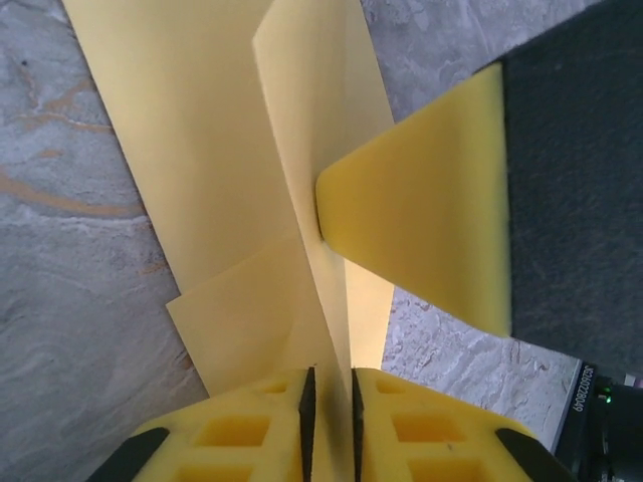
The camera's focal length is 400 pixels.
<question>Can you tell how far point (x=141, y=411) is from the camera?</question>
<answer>7.9 cm</answer>
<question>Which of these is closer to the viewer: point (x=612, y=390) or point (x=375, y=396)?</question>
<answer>point (x=375, y=396)</answer>
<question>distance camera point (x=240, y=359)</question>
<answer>8.9 cm</answer>
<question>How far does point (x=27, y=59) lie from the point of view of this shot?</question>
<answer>7.0 cm</answer>
